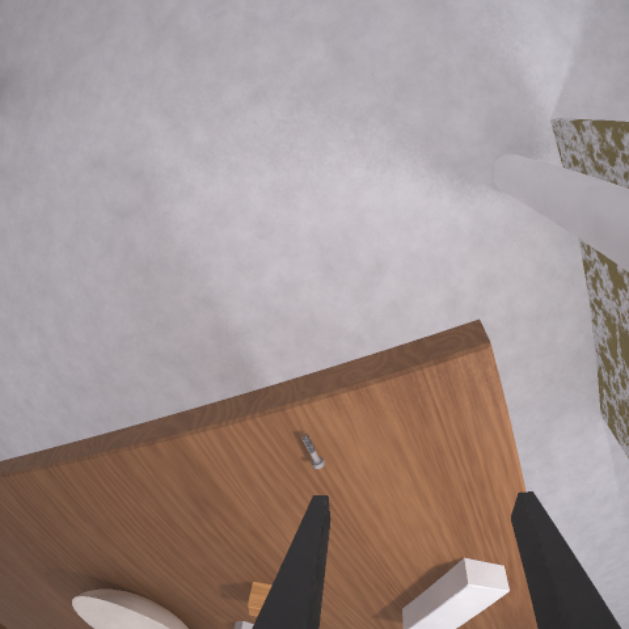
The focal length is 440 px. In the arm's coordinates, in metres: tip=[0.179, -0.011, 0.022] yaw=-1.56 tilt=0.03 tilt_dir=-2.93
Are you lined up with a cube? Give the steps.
Cube: pixel (257, 598)
Where the gripper would land: (410, 381)
Gap right in the picture: about -0.111 m
Gap up in the picture: about -0.211 m
Picture right, in the arm's axes = (cos(yaw), sin(yaw)) = (cos(-1.56), sin(-1.56)) = (0.011, -1.000)
Picture up, in the arm's axes = (-sin(yaw), cos(yaw)) = (1.000, 0.011)
Move = gap right * picture right + gap up * picture up = -0.111 * (0.011, -1.000) + (-0.211) * (1.000, 0.011) = (-0.212, 0.109) m
Goal = tip + move = (0.179, -0.011) + (-0.212, 0.109) = (-0.033, 0.098) m
Distance to move = sqrt((-0.212)^2 + 0.109^2) = 0.238 m
Lined up (within 0.02 m)? 0.238 >= 0.02, so no
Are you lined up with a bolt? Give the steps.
Bolt: pixel (316, 459)
Where the gripper would land: (410, 381)
Gap right in the picture: about -0.051 m
Gap up in the picture: about -0.050 m
Picture right, in the arm's axes = (cos(yaw), sin(yaw)) = (cos(-1.56), sin(-1.56)) = (0.011, -1.000)
Picture up, in the arm's axes = (-sin(yaw), cos(yaw)) = (1.000, 0.011)
Move = gap right * picture right + gap up * picture up = -0.051 * (0.011, -1.000) + (-0.050) * (1.000, 0.011) = (-0.051, 0.050) m
Goal = tip + move = (0.179, -0.011) + (-0.051, 0.050) = (0.128, 0.039) m
Distance to move = sqrt((-0.051)^2 + 0.050^2) = 0.071 m
Lined up (within 0.02 m)? 0.071 >= 0.02, so no
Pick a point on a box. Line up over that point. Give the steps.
Box: pixel (456, 596)
Where the gripper would land: (410, 381)
Gap right in the picture: about 0.044 m
Gap up in the picture: about -0.179 m
Picture right, in the arm's axes = (cos(yaw), sin(yaw)) = (cos(-1.56), sin(-1.56)) = (0.011, -1.000)
Picture up, in the arm's axes = (-sin(yaw), cos(yaw)) = (1.000, 0.011)
Move = gap right * picture right + gap up * picture up = 0.044 * (0.011, -1.000) + (-0.179) * (1.000, 0.011) = (-0.179, -0.046) m
Goal = tip + move = (0.179, -0.011) + (-0.179, -0.046) = (0.000, -0.057) m
Distance to move = sqrt((-0.179)^2 + (-0.046)^2) = 0.185 m
Lined up before moving (within 0.02 m)? 0.185 >= 0.02, so no
